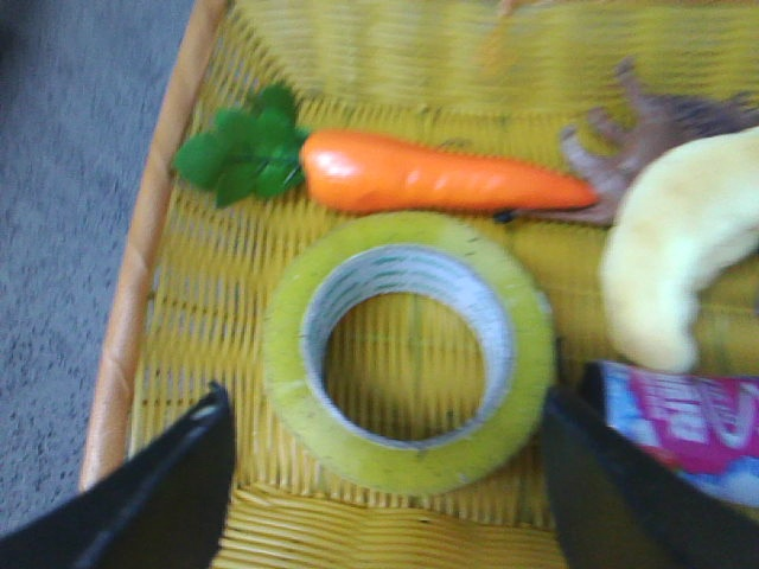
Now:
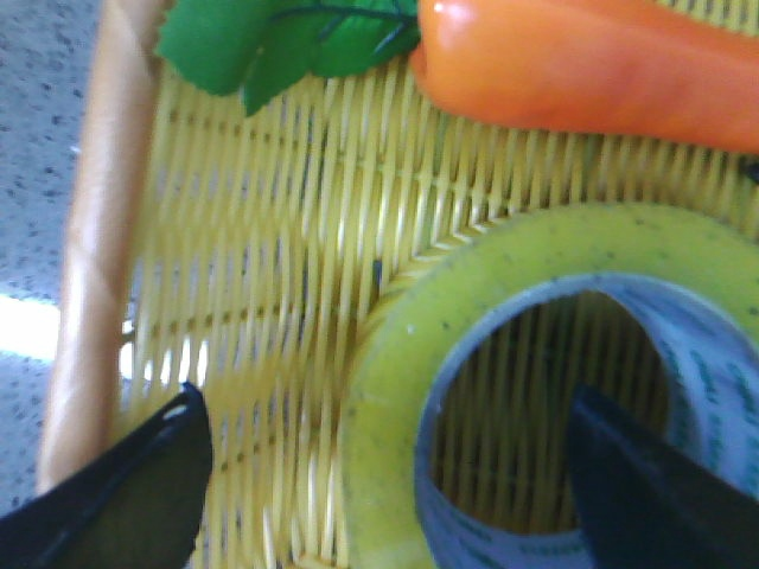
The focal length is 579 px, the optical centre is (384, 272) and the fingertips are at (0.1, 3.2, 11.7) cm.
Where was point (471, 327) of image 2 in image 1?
[328, 274]
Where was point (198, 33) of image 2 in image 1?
[192, 161]
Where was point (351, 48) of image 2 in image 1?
[272, 180]
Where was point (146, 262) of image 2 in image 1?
[163, 263]
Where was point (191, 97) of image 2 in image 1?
[188, 194]
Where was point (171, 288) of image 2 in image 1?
[174, 282]
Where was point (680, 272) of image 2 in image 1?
[429, 239]
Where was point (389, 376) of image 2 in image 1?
[286, 300]
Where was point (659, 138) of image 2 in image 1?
[432, 204]
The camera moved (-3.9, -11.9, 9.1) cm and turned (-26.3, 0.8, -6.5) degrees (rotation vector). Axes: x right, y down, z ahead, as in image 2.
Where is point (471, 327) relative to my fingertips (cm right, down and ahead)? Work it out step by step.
Match in image 1: (328, 274)
Lens distortion: small
Corrected for the turn = (328, 274) rotated by (26.3, -0.8, 6.5) degrees = (329, -19)
Disparity in y = -19 - 327 = -346 px
Pixels from centre = -19 - 272 = -291 px
Depth = (focal length * move down - pixels from centre * move ahead) / disparity = (579 * (-11.9) - (-291) * 9.1) / (-346) = (-6890.1 - (-2648.1)) / (-346) = -4242 / (-346) = 12.3 cm
Right of the camera = (x - centre x) * depth / focal length = (471 - 384) * 12.3 / 579 = 1.8 cm
Down from the camera = (y - centre y) * depth / focal length = (327 - 272) * 12.3 / 579 = 1.2 cm
Offset = (right, down, depth) - fingertips = (1.8, 1.2, 12.3) - (0.1, 3.2, 11.7) = (1.7, -2.0, 0.6) cm
Would the fingertips close on that exact spot? maybe
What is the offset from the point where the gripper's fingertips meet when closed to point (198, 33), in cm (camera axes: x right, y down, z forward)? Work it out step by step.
Match in image 1: (192, 161)
Lens distortion: small
Corrected for the turn = (192, 161) rotated by (26.3, -0.8, 6.5) degrees = (170, -198)
Disparity in y = -198 - 33 = -231 px
Pixels from centre = -198 - 272 = -470 px
Depth = (focal length * move down - pixels from centre * move ahead) / disparity = (579 * (-11.9) - (-470) * 9.1) / (-231) = (-6890.1 - (-4277)) / (-231) = -2613.1 / (-231) = 11.3 cm
Right of the camera = (x - centre x) * depth / focal length = (198 - 384) * 11.3 / 579 = -3.6 cm
Down from the camera = (y - centre y) * depth / focal length = (33 - 272) * 11.3 / 579 = -4.7 cm
Offset = (right, down, depth) - fingertips = (-3.6, -4.7, 11.3) - (0.1, 3.2, 11.7) = (-3.7, -7.9, -0.4) cm
Would the fingertips close on that exact spot? no
